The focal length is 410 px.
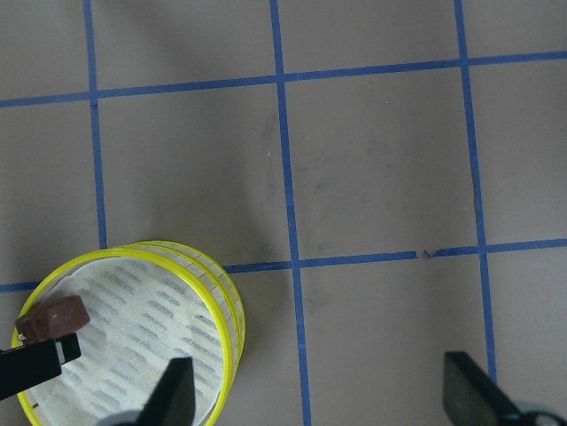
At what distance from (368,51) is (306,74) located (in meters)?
0.09

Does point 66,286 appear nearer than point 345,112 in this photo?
Yes

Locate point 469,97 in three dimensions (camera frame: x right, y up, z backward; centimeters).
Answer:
(23.2, 14.5, -52.4)

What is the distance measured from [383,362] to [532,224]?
258 mm

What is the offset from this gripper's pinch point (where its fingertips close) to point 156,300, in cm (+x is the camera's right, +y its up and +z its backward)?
(-15.3, -3.6, -27.9)

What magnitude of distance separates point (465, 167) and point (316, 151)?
0.627 ft

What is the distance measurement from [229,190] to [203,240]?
0.07m

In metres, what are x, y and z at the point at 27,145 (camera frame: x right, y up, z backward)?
(-0.339, 0.085, -0.530)

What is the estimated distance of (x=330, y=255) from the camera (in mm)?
524

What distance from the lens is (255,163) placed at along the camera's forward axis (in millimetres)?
527

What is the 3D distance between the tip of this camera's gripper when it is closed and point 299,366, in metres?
0.39

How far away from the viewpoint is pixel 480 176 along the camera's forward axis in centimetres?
52.2

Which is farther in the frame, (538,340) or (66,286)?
(538,340)

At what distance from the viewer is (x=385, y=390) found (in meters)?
0.52

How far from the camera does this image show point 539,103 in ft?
1.71

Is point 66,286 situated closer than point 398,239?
Yes

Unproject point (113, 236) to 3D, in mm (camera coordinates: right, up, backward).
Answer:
(-226, -34, -528)

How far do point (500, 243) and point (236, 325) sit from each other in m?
0.35

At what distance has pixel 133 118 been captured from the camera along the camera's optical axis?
1.737 feet

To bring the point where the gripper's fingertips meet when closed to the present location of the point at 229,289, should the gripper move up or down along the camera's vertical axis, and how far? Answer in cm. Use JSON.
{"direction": "down", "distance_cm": 3.4}

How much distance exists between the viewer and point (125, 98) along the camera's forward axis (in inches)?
20.86

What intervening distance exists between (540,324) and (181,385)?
534mm

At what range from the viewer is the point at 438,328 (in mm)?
520

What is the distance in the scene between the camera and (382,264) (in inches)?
20.57

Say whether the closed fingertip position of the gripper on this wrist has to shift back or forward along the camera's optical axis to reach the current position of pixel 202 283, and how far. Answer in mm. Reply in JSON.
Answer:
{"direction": "forward", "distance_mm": 255}
